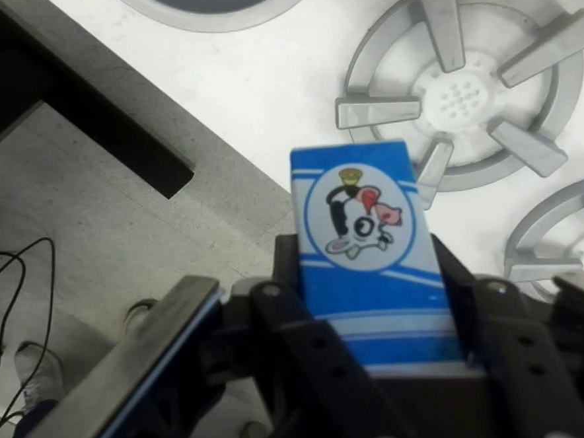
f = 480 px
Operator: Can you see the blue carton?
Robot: yes
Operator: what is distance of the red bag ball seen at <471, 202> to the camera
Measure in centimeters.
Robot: red bag ball not visible
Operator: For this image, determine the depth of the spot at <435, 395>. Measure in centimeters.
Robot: 9.1 centimetres
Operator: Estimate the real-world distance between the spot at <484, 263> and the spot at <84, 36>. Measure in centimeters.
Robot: 72.2 centimetres
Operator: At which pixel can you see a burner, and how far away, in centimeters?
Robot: <450, 52>, 26.1 centimetres
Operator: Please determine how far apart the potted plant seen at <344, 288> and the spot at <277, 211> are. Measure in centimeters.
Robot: not found
